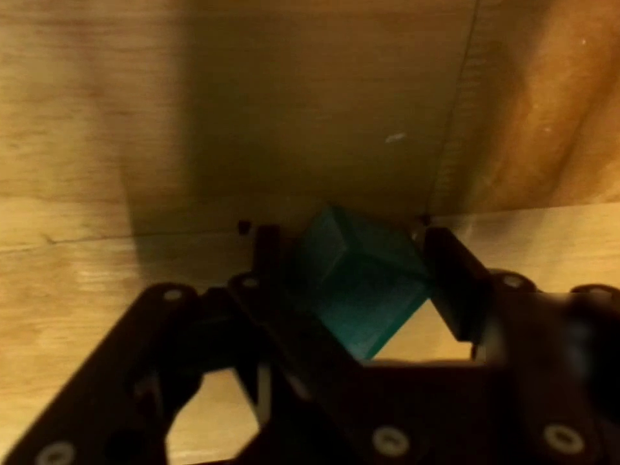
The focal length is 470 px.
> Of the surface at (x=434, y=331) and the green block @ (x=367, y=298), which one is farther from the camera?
surface at (x=434, y=331)
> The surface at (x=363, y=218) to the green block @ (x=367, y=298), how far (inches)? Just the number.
1.1
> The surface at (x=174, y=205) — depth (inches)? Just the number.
5.7
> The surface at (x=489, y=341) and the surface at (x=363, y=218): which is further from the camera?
surface at (x=363, y=218)
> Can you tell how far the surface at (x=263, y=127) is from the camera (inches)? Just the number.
5.4
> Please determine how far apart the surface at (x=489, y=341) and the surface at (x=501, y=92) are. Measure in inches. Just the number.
3.0
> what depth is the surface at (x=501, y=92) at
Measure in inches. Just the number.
5.8
